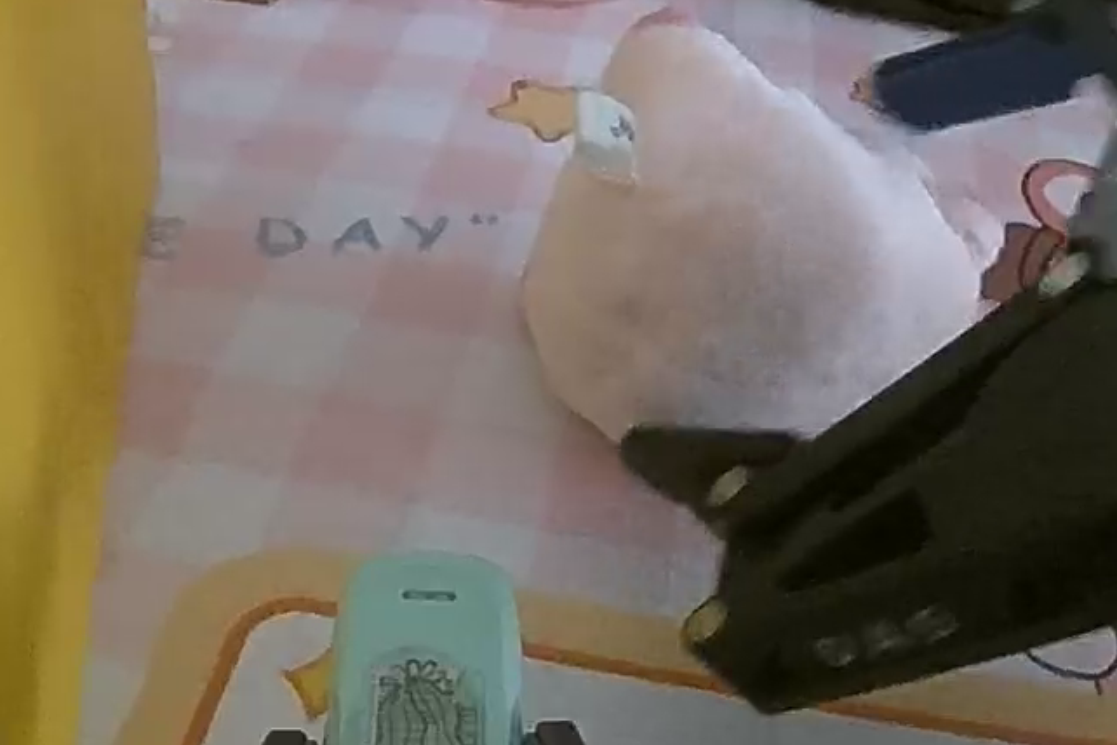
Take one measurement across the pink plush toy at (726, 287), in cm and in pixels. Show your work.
Physical size ≈ 6.9 cm
Edges: (637, 427), (833, 122)
Size in pixels = sqrt((833 - 637)^2 + (427 - 122)^2) = 363 px
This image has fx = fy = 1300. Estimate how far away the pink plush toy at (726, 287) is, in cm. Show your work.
Depth = focal length * physical size / size in pixels = 1300 * 6.9 / 363 = 24.7 cm
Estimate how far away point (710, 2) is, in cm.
43.0
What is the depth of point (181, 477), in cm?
26.3
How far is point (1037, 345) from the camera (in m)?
0.166
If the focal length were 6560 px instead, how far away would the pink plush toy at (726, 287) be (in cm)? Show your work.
Depth = focal length * physical size / size in pixels = 6560 * 6.9 / 363 = 124.7 cm
